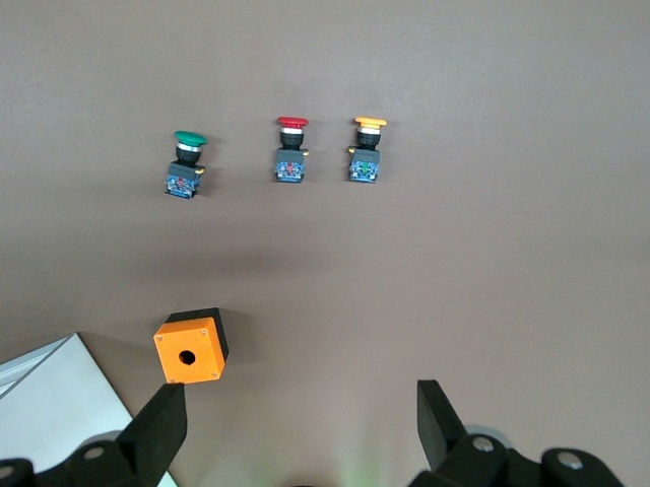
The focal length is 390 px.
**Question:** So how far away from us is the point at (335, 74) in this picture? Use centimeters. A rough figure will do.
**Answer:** 47

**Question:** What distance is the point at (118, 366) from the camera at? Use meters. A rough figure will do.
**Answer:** 0.58

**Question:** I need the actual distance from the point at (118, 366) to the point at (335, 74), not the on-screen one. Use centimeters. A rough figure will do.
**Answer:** 51

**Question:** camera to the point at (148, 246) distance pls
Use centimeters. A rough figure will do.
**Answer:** 53

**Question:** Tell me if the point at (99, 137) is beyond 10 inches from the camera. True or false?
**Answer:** true

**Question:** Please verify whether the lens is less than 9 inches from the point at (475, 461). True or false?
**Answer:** true

